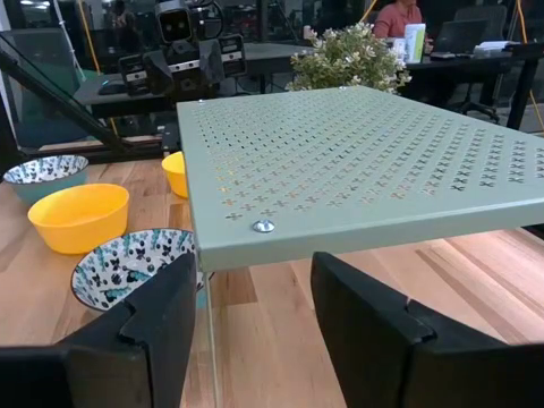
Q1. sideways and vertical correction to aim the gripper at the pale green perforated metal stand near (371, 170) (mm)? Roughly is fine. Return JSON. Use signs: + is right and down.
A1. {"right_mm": 74, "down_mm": -1}

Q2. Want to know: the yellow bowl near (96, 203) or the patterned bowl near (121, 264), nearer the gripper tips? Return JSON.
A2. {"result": "patterned bowl"}

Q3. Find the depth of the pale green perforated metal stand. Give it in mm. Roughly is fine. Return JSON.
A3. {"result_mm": 208}

